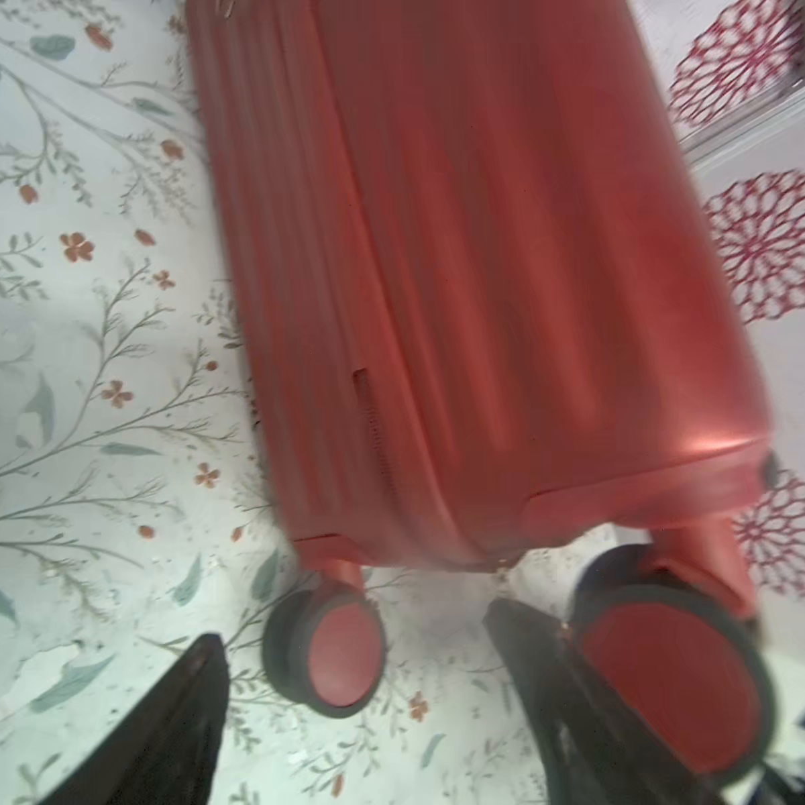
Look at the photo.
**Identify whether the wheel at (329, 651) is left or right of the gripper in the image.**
Left, I think.

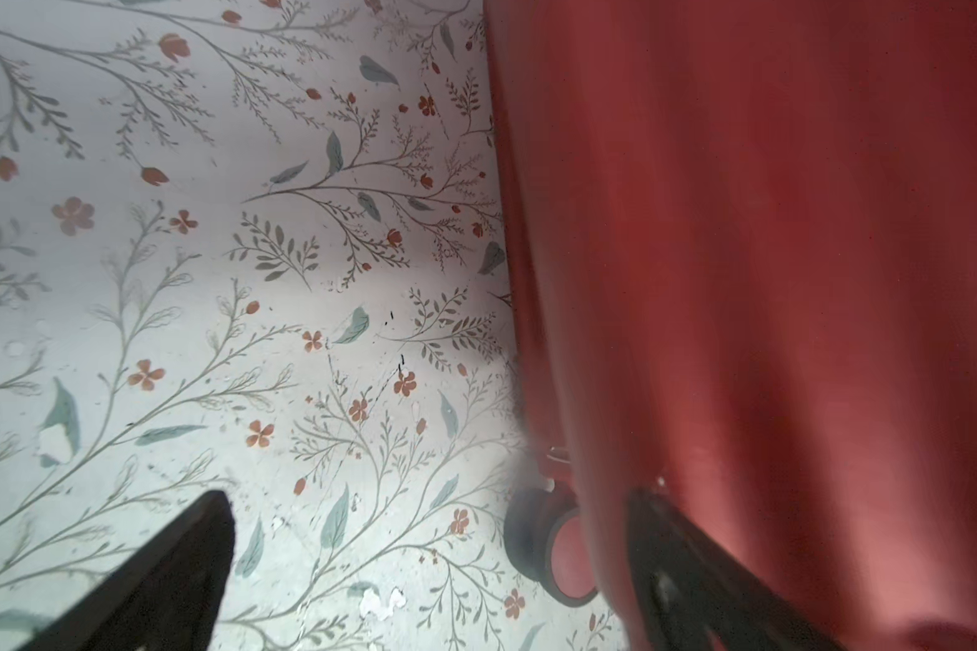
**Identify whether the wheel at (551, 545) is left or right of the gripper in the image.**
Right, I think.

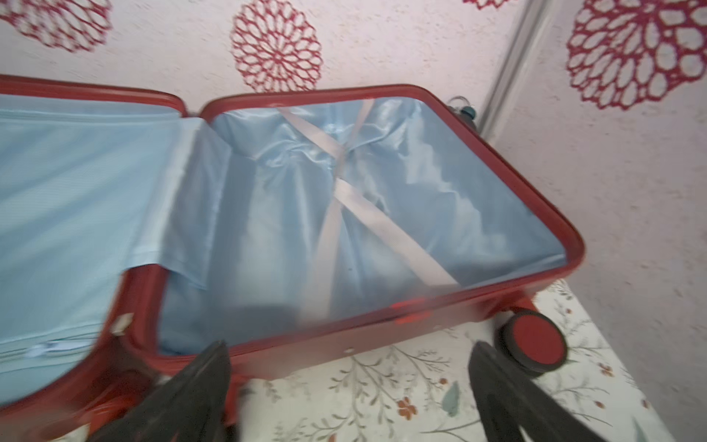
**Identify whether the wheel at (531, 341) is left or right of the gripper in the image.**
Right, I think.

